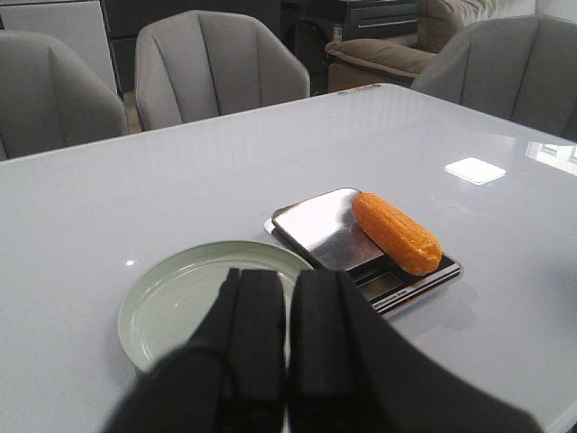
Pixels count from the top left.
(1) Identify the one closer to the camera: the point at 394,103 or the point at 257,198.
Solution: the point at 257,198
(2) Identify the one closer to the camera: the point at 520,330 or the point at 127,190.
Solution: the point at 520,330
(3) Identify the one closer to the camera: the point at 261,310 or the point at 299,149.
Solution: the point at 261,310
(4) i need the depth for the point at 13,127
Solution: 100.8cm
